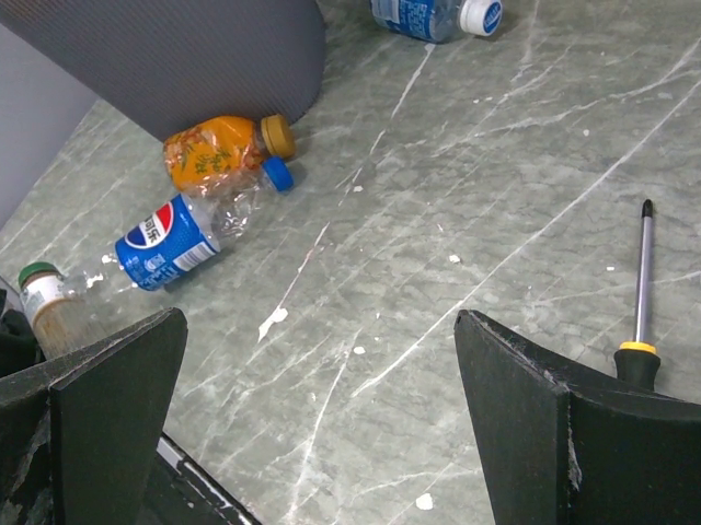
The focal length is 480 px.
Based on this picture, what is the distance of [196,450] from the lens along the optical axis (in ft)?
1.196

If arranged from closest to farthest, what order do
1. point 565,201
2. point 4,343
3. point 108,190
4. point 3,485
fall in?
point 3,485 < point 565,201 < point 4,343 < point 108,190

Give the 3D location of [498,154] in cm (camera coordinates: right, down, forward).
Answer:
(11.3, -8.3, 36.6)

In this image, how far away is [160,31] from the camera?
0.362 meters

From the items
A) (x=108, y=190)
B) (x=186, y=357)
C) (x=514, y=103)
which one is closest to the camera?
(x=514, y=103)

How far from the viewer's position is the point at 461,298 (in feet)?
1.078

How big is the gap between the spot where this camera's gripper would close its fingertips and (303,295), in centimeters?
23.8

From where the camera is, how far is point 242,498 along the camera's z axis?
0.332m

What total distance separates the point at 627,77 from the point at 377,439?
31.4cm

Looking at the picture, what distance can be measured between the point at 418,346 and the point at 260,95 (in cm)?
27.2

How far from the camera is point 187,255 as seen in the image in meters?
0.419

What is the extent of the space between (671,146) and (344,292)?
244mm

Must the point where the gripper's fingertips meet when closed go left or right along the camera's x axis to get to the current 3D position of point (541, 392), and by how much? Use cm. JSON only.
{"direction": "right", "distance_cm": 4.4}

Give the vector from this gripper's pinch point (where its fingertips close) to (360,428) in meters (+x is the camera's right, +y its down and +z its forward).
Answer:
(0.016, 0.093, 0.170)

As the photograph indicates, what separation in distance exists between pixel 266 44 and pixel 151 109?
127 millimetres

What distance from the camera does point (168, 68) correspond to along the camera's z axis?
39.2cm

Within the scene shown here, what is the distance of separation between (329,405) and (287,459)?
0.047 meters

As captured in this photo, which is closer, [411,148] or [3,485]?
[3,485]

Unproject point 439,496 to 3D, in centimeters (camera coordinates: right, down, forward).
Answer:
(5.3, 13.8, 28.2)

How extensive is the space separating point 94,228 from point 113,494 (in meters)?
0.525

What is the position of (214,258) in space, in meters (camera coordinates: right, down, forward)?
(-0.129, -0.004, 0.445)

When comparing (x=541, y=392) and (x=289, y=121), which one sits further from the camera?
(x=289, y=121)

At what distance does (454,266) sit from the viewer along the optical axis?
1.121 feet

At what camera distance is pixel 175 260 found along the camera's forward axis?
1.370 feet

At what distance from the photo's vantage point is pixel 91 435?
0.306ft

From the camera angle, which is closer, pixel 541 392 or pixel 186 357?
pixel 541 392

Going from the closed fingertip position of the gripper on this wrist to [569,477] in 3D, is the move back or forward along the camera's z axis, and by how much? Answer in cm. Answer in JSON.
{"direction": "back", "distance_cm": 7.2}
